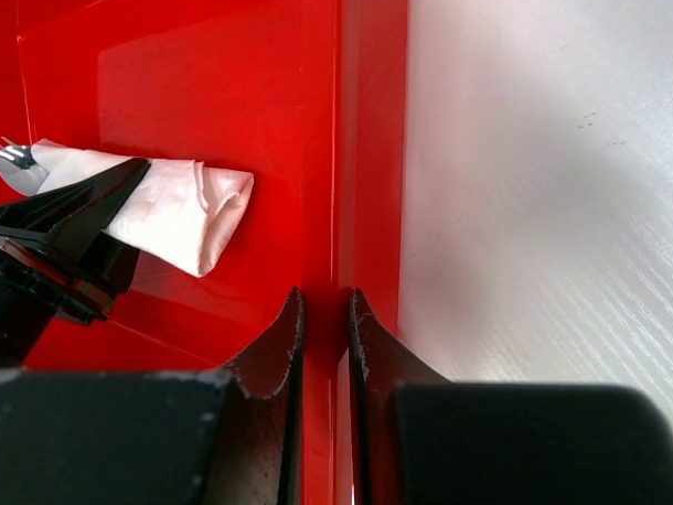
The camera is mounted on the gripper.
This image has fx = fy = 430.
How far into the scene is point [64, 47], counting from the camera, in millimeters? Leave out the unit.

326

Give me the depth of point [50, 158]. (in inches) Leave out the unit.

11.9

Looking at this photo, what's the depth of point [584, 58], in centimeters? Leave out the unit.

14.8

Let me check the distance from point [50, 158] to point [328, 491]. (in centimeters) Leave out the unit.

29.4

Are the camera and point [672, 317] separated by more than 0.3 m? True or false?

False

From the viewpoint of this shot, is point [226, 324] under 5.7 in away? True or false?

False

